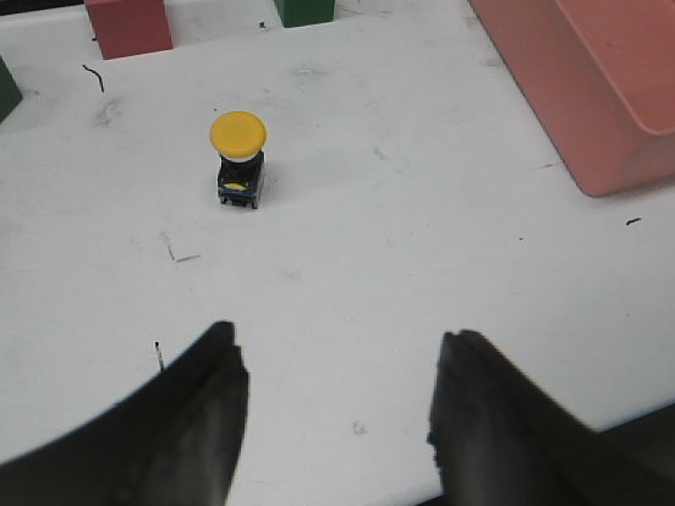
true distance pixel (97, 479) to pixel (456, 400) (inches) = 2.5
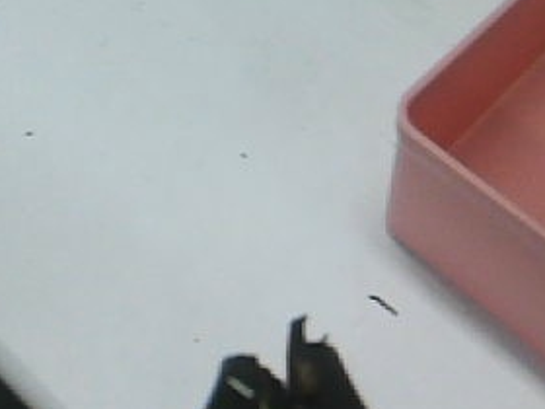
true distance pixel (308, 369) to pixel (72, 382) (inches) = 13.0
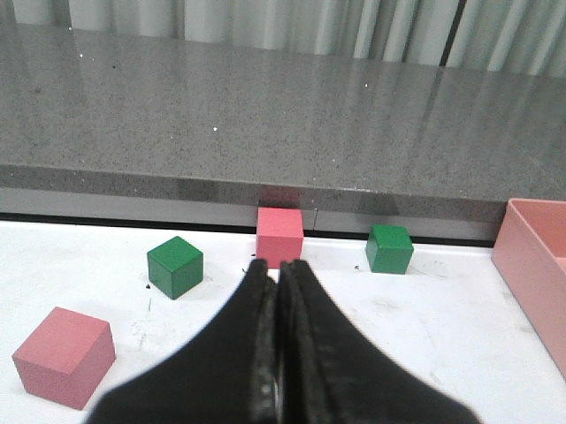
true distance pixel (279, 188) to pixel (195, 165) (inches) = 4.8
